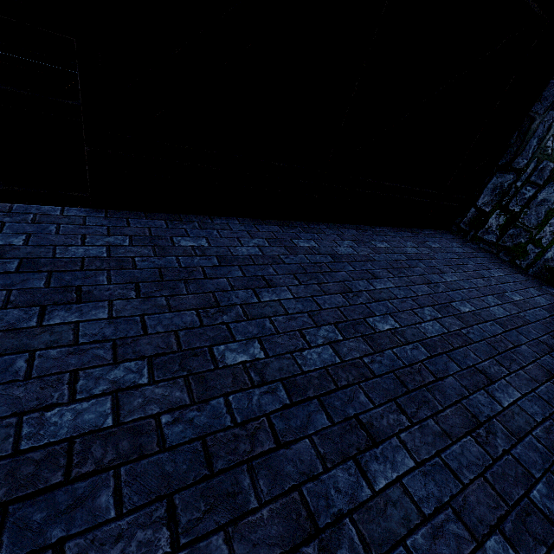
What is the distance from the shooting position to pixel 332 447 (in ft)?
5.13

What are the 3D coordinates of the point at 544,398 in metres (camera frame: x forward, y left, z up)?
(2.43, -2.35, -1.07)

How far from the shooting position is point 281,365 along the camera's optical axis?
193 cm

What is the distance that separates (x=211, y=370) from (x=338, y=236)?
3.05 meters

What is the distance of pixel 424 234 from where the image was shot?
18.5 feet

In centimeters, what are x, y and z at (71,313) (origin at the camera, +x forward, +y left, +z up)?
(181, 134, -24)

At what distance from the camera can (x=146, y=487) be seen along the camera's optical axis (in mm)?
1196

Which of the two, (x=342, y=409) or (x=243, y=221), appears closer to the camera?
(x=342, y=409)

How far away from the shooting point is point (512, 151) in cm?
552

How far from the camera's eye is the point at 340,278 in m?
3.18

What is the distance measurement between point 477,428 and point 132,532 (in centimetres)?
216

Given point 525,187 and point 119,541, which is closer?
point 119,541

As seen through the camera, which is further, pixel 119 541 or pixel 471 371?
pixel 471 371

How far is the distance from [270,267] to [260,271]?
0.15m

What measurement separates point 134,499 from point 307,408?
97cm

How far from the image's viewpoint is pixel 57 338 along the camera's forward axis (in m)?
1.64

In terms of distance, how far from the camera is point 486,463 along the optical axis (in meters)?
1.75

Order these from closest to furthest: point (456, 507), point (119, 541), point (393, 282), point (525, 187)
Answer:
point (119, 541) < point (456, 507) < point (393, 282) < point (525, 187)

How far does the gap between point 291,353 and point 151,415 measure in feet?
3.21

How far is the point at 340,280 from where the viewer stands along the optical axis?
3146 millimetres

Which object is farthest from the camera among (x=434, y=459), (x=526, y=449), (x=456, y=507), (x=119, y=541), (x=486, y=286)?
(x=486, y=286)

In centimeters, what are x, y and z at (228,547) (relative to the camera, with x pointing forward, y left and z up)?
(112, 19, -109)

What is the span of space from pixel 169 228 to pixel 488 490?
3.32 meters
